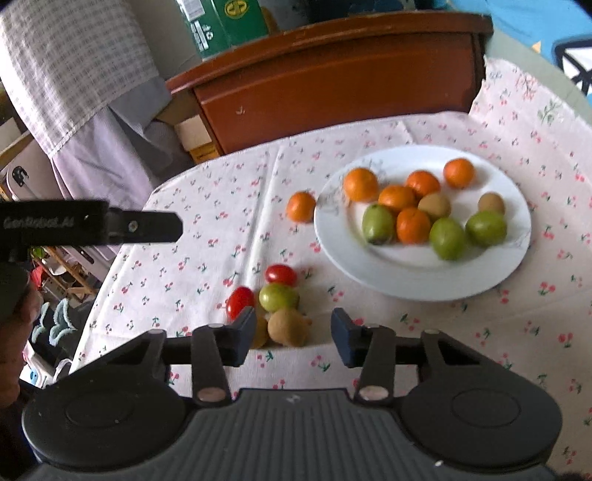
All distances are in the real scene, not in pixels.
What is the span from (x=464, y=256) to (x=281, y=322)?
0.144 meters

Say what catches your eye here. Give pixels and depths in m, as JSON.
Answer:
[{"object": "small green fruit", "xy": [278, 297], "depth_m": 0.197}, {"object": "round white ceramic plate", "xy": [426, 274], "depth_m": 0.180}, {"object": "brown kiwi", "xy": [289, 326], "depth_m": 0.177}]

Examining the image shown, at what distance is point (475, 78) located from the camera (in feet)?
0.911

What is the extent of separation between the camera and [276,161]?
0.369 metres

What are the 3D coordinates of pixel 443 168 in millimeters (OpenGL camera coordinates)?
(161, 85, -253)

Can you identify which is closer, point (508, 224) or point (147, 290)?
point (508, 224)

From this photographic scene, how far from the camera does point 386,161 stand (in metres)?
0.280

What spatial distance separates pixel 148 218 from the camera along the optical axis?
0.134 metres

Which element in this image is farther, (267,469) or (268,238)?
(268,238)

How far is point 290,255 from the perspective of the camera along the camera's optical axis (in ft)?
0.810

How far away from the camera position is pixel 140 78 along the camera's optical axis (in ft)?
1.582

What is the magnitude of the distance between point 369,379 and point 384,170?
0.257m

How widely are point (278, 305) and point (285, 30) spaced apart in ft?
1.284

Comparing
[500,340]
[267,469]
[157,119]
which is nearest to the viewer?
[267,469]

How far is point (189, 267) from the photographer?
28.0cm

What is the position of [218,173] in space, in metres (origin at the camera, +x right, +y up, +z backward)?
(-0.113, 0.116, -0.404)

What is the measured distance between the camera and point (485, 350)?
13.5cm

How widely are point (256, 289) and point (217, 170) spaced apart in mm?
255
